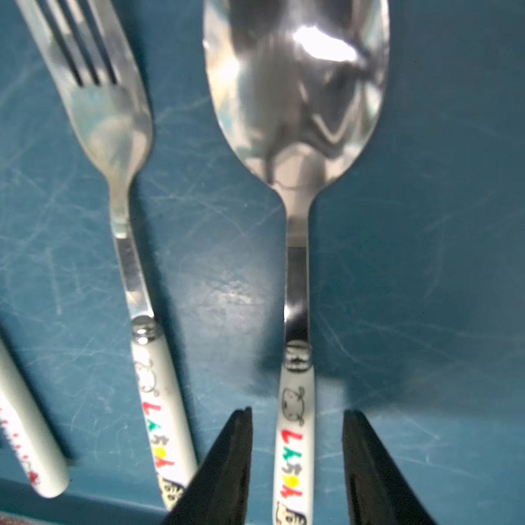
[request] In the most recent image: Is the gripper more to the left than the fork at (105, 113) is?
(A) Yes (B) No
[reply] (B) No
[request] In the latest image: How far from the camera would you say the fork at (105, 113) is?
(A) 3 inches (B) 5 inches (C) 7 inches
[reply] (A) 3 inches
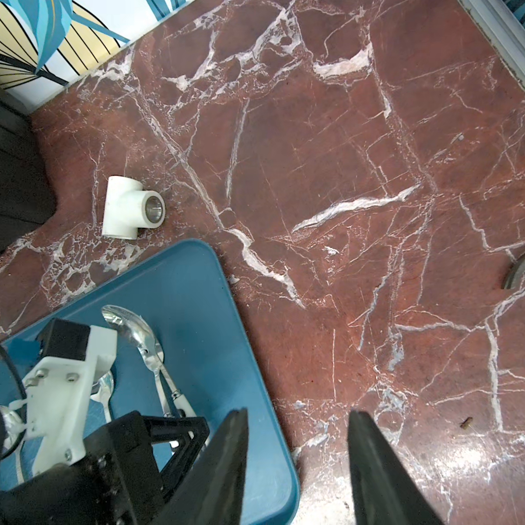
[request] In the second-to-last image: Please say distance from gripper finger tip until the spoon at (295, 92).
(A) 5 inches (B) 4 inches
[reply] (B) 4 inches
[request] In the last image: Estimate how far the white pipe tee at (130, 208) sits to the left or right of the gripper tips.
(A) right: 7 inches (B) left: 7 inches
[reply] (B) left: 7 inches
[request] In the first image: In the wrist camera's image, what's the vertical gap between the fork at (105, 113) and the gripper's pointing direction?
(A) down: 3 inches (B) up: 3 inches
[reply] (B) up: 3 inches
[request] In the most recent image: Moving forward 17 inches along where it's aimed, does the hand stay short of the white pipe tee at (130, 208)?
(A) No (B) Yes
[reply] (A) No
